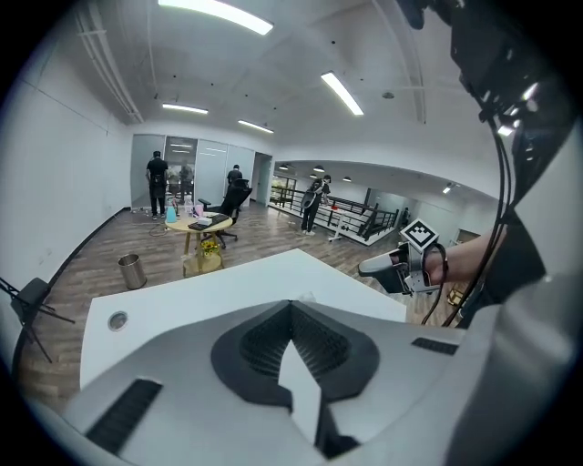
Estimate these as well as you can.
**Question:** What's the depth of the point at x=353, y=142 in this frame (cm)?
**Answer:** approximately 321.1 cm

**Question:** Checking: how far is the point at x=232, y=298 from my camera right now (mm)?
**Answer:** approximately 379 mm

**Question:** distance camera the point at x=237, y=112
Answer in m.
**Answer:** approximately 3.763 m

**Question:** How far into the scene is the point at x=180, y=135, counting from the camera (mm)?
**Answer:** approximately 3146 mm

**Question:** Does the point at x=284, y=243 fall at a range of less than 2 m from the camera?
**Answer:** no

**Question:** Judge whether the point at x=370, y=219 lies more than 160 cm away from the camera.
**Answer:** yes

